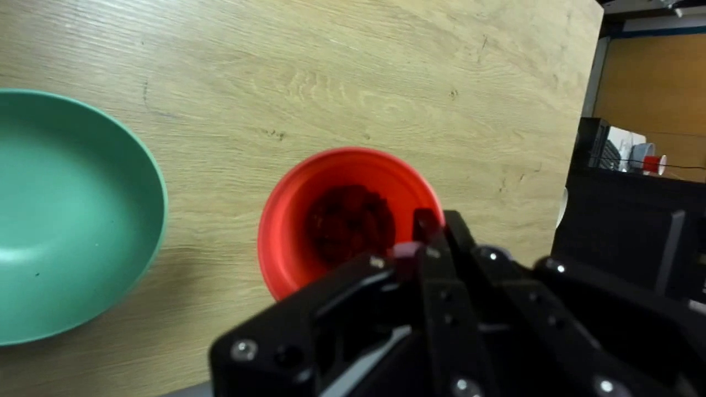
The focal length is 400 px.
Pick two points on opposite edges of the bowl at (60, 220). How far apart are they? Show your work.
Physical span ~ 13.6 cm
Opposite edges: (84, 103), (84, 323)
Span in the image = 323 - 103 = 220 px
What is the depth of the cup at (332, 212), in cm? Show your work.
Physical span ~ 7.5 cm
Opposite edges: (257, 244), (420, 175)
Span in the image = sqrt((420 - 257)**2 + (244 - 175)**2) = 177 px
Distance from the camera = focal length * physical span / span in the image = 400 * 7.5 / 177 = 16.9 cm
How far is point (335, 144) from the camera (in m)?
0.471
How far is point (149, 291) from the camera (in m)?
0.353
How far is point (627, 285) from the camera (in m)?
0.113
